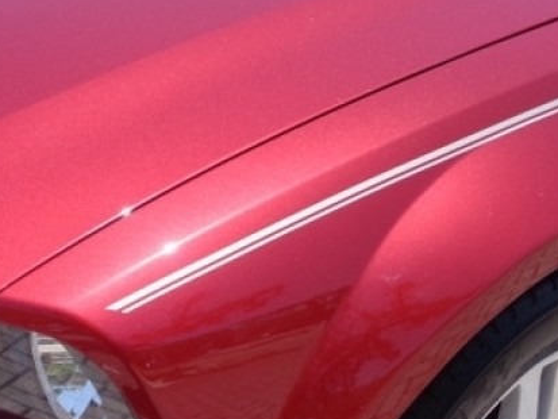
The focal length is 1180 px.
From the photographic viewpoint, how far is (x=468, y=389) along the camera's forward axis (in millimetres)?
1753

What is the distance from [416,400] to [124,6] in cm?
81

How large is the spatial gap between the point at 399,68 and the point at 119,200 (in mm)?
494

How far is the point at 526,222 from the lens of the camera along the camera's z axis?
1.71m

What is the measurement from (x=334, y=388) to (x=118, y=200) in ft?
1.24

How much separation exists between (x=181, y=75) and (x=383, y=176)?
0.35 meters

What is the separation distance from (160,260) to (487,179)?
0.51m

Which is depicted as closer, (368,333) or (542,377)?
(368,333)

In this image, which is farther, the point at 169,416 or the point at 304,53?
the point at 304,53

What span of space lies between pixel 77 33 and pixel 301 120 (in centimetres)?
45

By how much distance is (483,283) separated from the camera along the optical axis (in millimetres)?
1662

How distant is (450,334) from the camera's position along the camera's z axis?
5.43 feet

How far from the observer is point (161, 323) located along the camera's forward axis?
1445 millimetres

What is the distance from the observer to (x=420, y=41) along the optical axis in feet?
6.06

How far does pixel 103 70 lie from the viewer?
1784mm

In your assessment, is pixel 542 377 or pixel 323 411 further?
pixel 542 377

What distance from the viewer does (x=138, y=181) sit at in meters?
1.56

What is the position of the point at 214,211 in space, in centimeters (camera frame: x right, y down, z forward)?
(-8, 0, 152)

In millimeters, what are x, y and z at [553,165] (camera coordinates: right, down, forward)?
(389, -60, 1777)

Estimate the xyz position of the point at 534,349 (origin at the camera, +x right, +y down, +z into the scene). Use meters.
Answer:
(0.38, 0.21, 1.85)

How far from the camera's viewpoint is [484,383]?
5.83 feet
